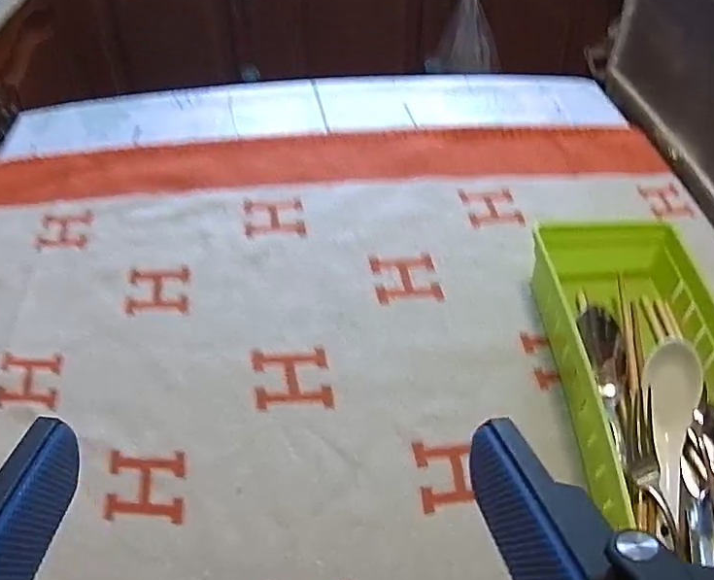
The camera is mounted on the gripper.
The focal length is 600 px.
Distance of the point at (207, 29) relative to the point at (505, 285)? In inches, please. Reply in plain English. Somewhere around 33.1 inches.
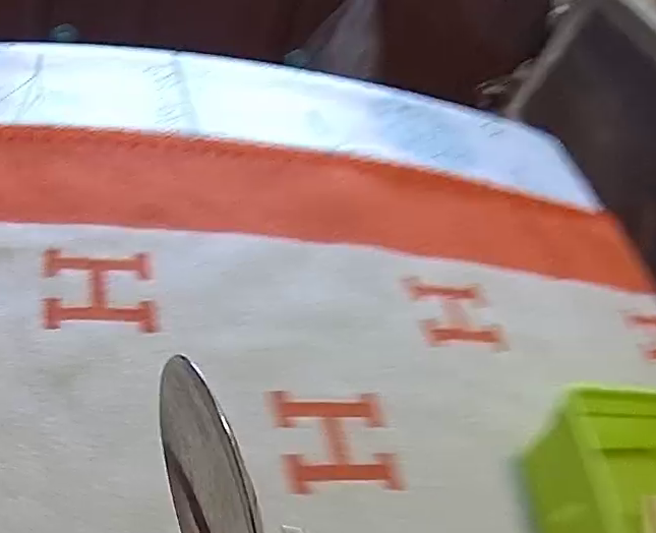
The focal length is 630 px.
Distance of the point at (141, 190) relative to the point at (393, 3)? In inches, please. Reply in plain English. Somewhere around 30.4 inches.
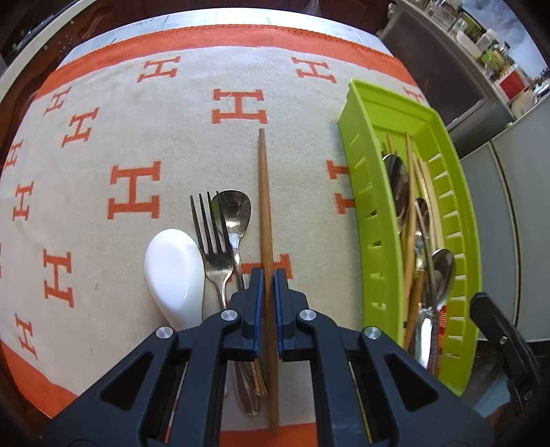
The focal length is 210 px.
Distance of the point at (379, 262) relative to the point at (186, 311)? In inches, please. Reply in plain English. Somewhere around 4.7 inches.
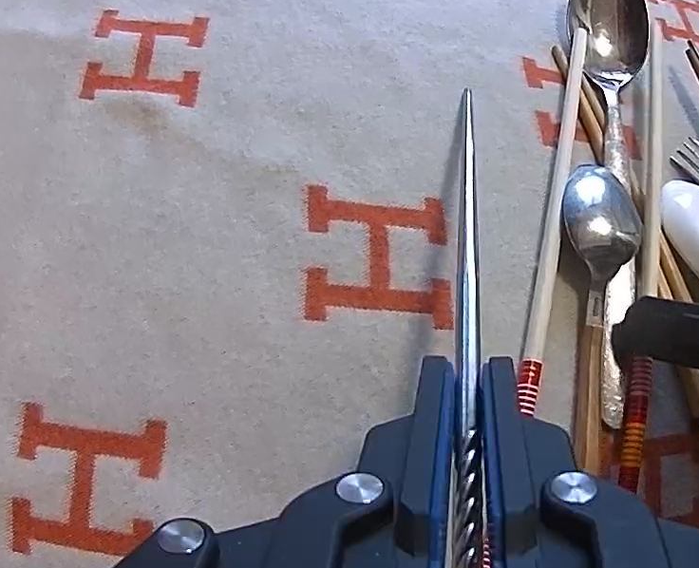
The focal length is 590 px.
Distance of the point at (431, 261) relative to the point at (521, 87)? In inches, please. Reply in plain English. Somewhere around 3.4 inches.
